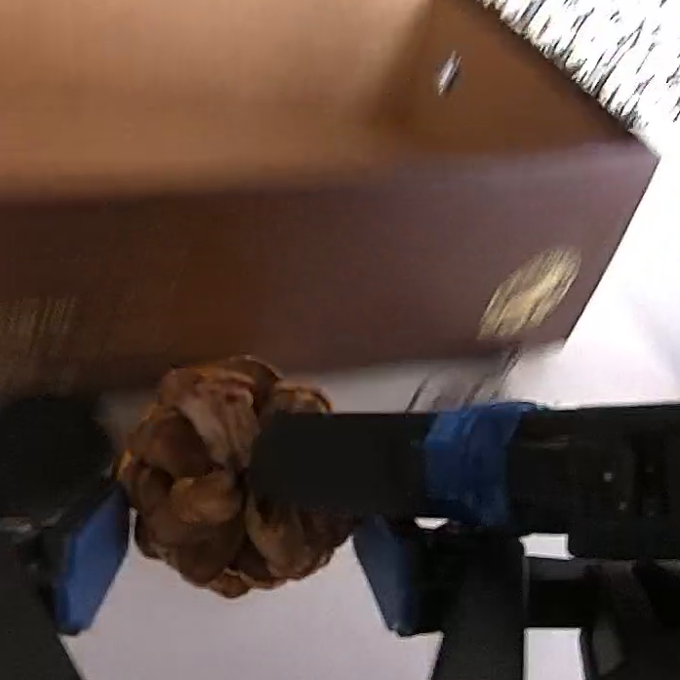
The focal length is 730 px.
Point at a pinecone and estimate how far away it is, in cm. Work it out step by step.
Location: (231, 542)
Opposite edges: (209, 365), (252, 589)
Size in pixels = √((252 - 209)² + (589 - 365)²) = 228 px
True size ≈ 4.6 cm
Depth = focal length × true size / size in pixels = 730 × 4.6 / 228 = 14.7 cm
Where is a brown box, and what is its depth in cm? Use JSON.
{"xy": [123, 154], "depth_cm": 36.0}
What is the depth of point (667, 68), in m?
0.550
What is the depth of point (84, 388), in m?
0.239
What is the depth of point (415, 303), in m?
0.257
